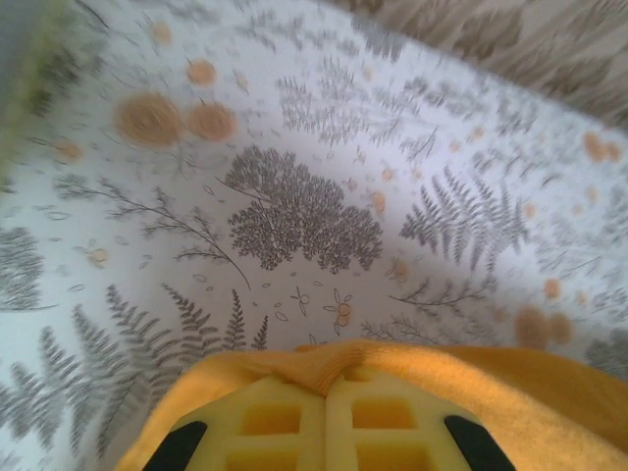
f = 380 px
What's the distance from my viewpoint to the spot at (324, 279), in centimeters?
Close to 27.9 centimeters.
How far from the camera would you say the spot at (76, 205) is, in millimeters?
Looks like 224 millimeters.
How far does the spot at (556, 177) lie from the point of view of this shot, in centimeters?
Somewhere near 42.1 centimeters.
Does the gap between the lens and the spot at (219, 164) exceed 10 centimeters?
Yes.
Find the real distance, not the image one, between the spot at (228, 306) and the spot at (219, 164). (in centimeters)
Estimated: 9.8 centimeters.
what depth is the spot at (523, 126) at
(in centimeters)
41.6 centimeters.
